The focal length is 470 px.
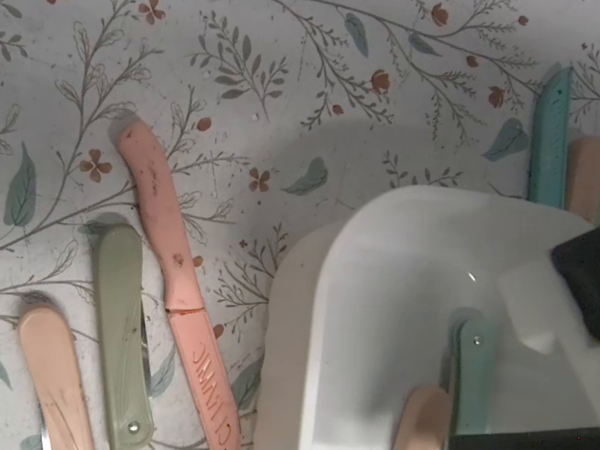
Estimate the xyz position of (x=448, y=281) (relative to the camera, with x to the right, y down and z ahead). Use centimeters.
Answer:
(7.8, 3.1, 29.6)

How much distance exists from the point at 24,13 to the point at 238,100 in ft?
0.36

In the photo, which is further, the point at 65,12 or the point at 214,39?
the point at 214,39

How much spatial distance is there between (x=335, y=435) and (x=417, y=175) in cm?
14.3

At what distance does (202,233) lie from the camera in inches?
9.12

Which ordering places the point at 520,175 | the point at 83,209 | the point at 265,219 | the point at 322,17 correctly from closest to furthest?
1. the point at 83,209
2. the point at 265,219
3. the point at 322,17
4. the point at 520,175

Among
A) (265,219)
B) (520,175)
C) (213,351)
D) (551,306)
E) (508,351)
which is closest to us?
(551,306)

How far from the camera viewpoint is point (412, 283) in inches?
11.22

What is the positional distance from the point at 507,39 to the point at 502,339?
165 mm

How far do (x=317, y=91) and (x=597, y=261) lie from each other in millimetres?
146

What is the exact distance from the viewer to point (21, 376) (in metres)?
0.18

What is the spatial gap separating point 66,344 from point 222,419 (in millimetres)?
86

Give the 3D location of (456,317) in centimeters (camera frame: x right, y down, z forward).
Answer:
(8.3, 5.1, 29.7)

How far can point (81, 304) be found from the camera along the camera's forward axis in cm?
19.9

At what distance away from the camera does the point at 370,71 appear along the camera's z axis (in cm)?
28.6

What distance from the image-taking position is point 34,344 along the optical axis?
0.585 ft

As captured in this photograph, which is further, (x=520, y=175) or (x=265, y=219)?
(x=520, y=175)

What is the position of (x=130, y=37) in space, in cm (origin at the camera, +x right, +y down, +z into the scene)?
(-8.2, -8.5, 22.0)

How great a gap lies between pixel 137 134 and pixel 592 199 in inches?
11.00

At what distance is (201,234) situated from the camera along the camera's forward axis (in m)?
0.23

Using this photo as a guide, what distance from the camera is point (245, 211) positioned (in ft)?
0.80

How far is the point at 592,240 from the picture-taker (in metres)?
0.17

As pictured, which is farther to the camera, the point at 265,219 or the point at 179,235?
the point at 265,219
